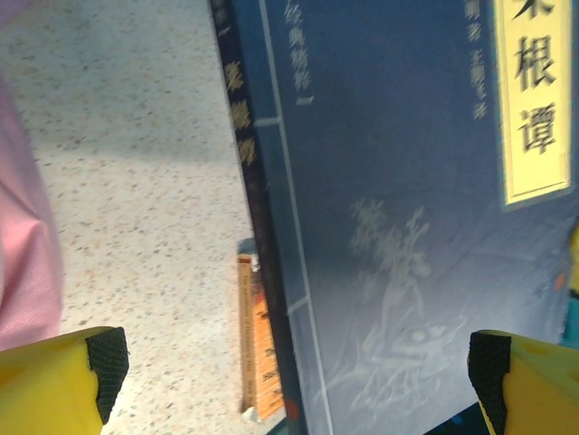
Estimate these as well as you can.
Which lies at a shorter distance from the camera: point (127,64) or the cover near (407,227)? Use a full sentence.
=> When point (127,64) and the cover near (407,227) are compared by distance to the camera, the closer is the cover near (407,227).
Say the depth of point (18,136). Report lengths in mm. Tell me briefly.
=> Looking through the camera, point (18,136) is about 204 millimetres away.
The cover near (407,227) to point (159,53), how far, in mm? Use a full sentence.
=> The vector from the cover near (407,227) to point (159,53) has a length of 258 millimetres.
Out of point (234,323) and point (159,53), which is closer in? Use a full sentence.
=> Weighing point (234,323) against point (159,53) for camera distance, the nearer is point (159,53).
Depth of point (146,335) from the viewer, in mm? Tell me briefly.
=> Point (146,335) appears at a camera distance of 274 millimetres.
Depth of point (497,281) from the viewer, in mm? Tell me briefly.
=> The camera sees point (497,281) at a depth of 132 millimetres.
